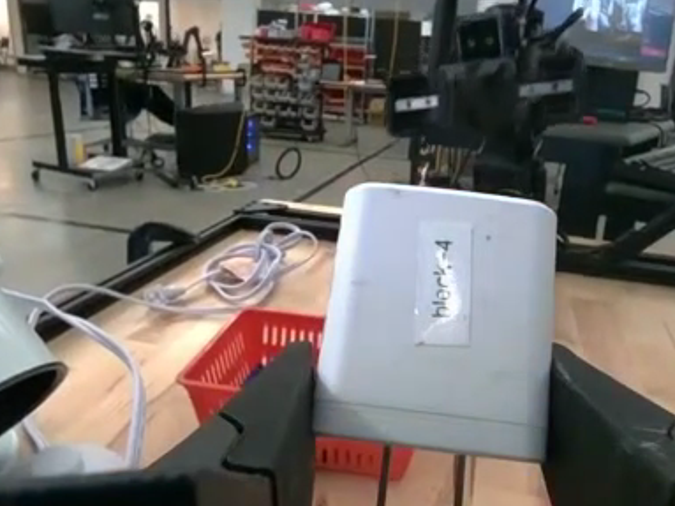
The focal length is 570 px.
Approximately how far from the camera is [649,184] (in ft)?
3.067

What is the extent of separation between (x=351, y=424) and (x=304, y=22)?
525.5 centimetres

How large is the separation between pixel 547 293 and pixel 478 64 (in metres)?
0.467

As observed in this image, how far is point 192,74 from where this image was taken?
4590mm

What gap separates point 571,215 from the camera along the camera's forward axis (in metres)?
1.015

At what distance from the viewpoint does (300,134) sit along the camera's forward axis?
5.277m

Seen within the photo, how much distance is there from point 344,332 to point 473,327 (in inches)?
0.80

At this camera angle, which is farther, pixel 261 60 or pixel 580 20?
pixel 261 60

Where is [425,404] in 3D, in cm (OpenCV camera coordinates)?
(1.4, 2.3, 8.6)

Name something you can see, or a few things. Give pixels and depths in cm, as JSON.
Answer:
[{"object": "white block", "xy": [434, 321], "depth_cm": 8.9}]

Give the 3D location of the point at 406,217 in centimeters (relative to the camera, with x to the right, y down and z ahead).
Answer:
(1.2, -0.6, 9.4)

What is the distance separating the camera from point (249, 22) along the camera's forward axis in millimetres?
5022

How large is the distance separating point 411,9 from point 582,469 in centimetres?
540.4

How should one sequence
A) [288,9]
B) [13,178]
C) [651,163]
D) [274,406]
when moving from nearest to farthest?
1. [274,406]
2. [651,163]
3. [13,178]
4. [288,9]

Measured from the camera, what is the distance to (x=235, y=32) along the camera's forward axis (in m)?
5.041

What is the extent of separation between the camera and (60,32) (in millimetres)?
3645

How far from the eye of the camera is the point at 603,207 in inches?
38.89

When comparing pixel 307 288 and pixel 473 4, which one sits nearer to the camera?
pixel 307 288
